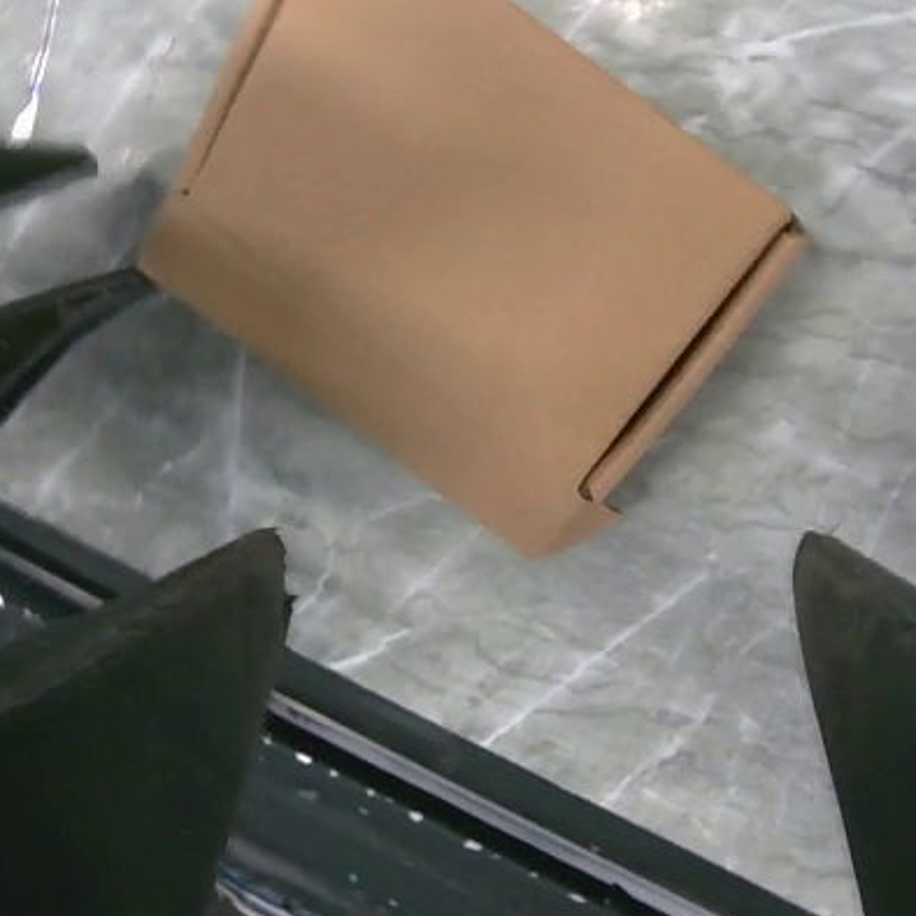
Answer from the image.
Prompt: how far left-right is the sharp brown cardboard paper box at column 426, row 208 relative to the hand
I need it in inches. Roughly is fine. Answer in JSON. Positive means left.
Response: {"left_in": 1}

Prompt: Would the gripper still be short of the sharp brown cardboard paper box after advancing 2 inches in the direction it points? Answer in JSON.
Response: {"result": true}

